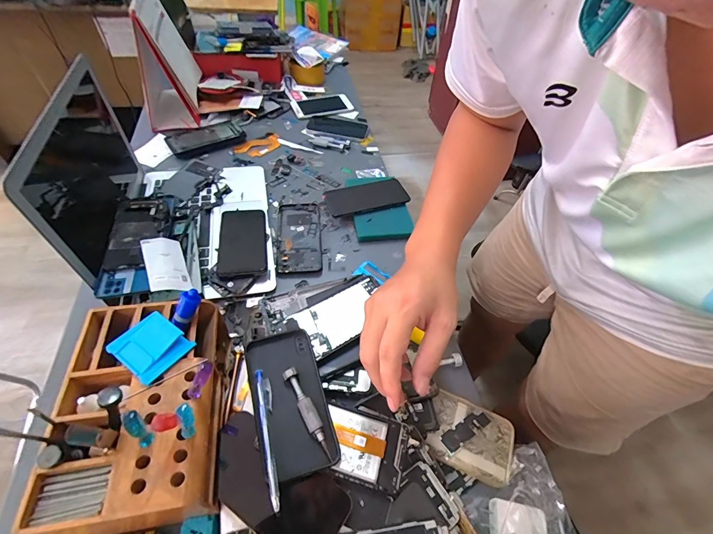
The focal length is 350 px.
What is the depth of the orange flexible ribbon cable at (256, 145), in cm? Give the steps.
Edges: (234, 152), (278, 137)
Actual span across the view ≈ 10.7 cm
Span in pixels = √((278 - 234)² + (152 - 137)²) = 46 px
Depth = focal length × actual span / span in pixels = 350 × 10.7 / 46 = 81.4 cm
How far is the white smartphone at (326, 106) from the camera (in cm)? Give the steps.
Edges: (293, 110), (350, 102)
Actual span across the view ≈ 15.3 cm
Span in pixels = √((350 - 293)² + (110 - 102)²) = 58 px
Depth = focal length × actual span / span in pixels = 350 × 15.3 / 58 = 92.3 cm
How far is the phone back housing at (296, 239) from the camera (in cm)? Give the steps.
Edges: (296, 204), (299, 274)
Actual span across the view ≈ 12.4 cm
Span in pixels = √((299 - 296)² + (274 - 204)²) = 70 px
Depth = focal length × actual span / span in pixels = 350 × 12.4 / 70 = 62.0 cm
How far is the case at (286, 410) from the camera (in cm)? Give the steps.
Edges: (272, 335), (309, 475)
Actual span across the view ≈ 16.4 cm
Span in pixels = √((309 - 272)² + (475 - 335)²) = 145 px
Depth = focal length × actual span / span in pixels = 350 × 16.4 / 145 = 39.6 cm
